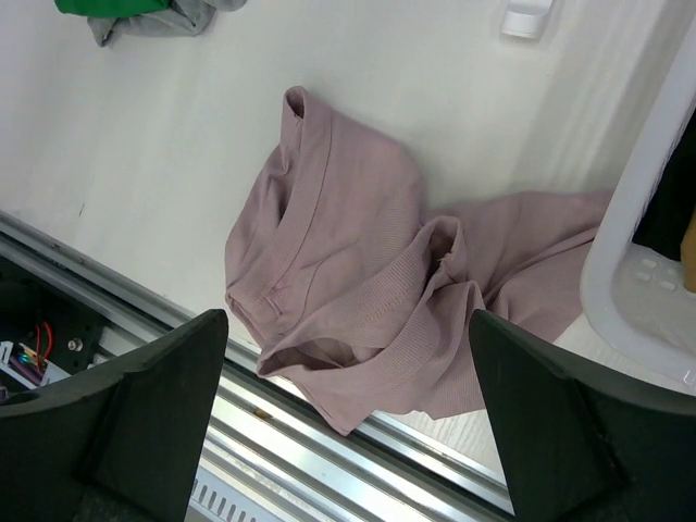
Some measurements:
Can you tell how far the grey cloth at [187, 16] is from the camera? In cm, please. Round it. Approx. 40 centimetres
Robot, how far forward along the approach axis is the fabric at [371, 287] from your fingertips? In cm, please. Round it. Approx. 7 centimetres
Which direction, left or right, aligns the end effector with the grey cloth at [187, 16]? Left
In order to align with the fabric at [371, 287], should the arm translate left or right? Right
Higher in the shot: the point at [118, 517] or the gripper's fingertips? The gripper's fingertips
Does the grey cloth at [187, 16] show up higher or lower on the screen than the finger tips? Higher
